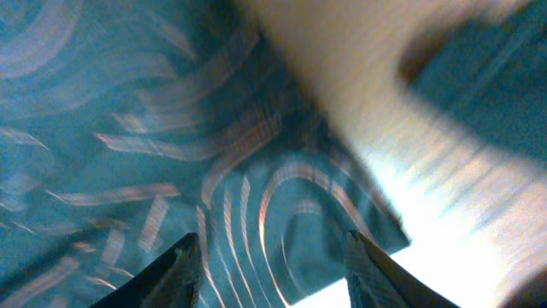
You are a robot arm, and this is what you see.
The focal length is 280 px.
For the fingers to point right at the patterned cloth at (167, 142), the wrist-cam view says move up.
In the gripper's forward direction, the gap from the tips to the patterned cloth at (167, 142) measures 5.6 cm.
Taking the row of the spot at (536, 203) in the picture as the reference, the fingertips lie below it.
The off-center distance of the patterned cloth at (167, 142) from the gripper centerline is 5.2 cm to the left.
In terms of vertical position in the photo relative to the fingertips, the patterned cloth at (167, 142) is further up.
